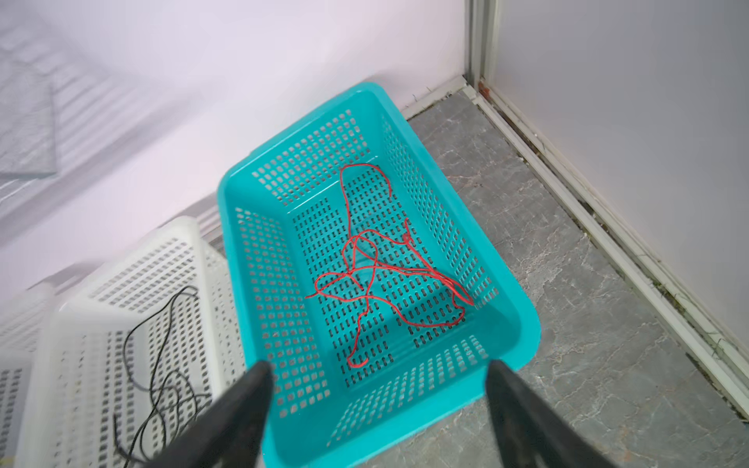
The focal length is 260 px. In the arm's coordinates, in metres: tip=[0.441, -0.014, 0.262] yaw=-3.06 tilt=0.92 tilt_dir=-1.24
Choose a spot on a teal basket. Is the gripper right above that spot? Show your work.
Teal basket: pixel (344, 412)
Spot straight below the gripper: (437, 356)
Gap right in the image ~ -0.105 m
Gap up in the image ~ -0.052 m
Image right, in the arm's axes = (cos(yaw), sin(yaw)) = (cos(-3.06), sin(-3.06)) = (-0.997, -0.082)
Image up, in the arm's axes = (-sin(yaw), cos(yaw)) = (0.082, -0.997)
Move = gap right * image right + gap up * image up = -0.105 * (-0.997, -0.082) + (-0.052) * (0.082, -0.997) = (0.100, 0.060) m
Target = tip + move = (0.441, -0.014) + (0.100, 0.060) = (0.541, 0.046) m
Distance to move = sqrt(0.100**2 + 0.060**2) = 0.117 m
Lined up (within 0.02 m)? 0.117 >= 0.02, so no
